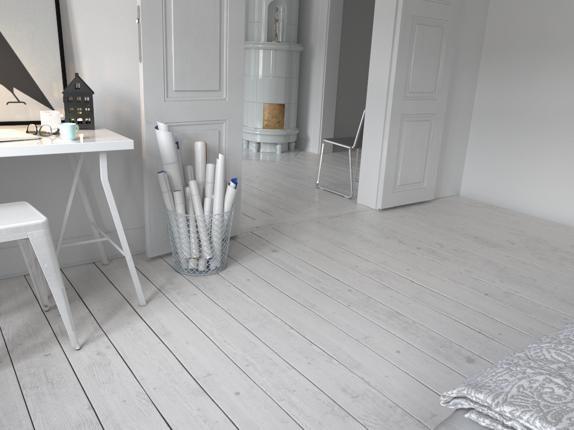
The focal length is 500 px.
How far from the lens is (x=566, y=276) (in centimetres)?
288

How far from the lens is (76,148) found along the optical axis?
1.92 m

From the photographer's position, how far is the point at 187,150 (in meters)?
2.81

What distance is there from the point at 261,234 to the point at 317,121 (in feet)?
11.1

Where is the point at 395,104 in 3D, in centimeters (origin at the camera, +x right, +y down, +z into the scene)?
(82, -83, 378)

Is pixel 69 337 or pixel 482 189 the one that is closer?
pixel 69 337

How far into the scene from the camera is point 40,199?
2525 mm

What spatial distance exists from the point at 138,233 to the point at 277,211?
128cm

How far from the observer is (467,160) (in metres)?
4.59

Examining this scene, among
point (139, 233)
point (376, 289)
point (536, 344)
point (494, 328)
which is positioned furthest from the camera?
point (139, 233)

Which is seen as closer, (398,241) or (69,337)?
(69,337)

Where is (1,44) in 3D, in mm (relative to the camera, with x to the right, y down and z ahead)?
(-1266, -749, 2204)

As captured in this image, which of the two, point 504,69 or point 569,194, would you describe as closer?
point 569,194

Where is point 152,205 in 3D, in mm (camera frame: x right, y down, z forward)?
(-740, -41, 2729)

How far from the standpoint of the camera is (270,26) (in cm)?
599

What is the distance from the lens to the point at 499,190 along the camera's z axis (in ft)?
14.4

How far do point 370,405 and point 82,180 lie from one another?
1847 millimetres

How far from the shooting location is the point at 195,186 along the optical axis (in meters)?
2.68

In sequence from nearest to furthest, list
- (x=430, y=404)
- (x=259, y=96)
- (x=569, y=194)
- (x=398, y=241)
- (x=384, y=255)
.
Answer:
1. (x=430, y=404)
2. (x=384, y=255)
3. (x=398, y=241)
4. (x=569, y=194)
5. (x=259, y=96)

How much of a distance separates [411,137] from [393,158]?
245 mm

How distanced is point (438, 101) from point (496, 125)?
0.66 m

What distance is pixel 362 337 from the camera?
213 cm

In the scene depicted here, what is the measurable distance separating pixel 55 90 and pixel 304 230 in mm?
1795
